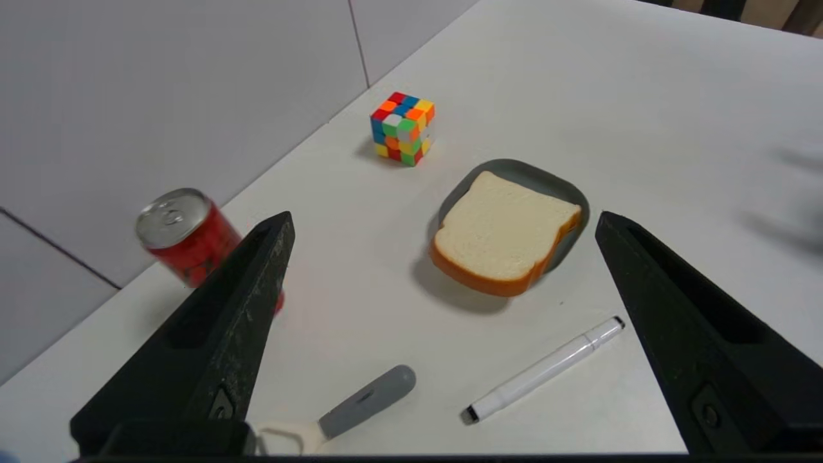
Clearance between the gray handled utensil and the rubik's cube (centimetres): 24 cm
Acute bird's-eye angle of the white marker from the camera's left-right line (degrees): 27 degrees
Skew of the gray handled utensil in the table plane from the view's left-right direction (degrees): 19 degrees
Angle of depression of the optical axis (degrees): 54 degrees
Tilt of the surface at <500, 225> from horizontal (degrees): 10 degrees
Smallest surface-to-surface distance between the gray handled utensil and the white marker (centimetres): 5 cm
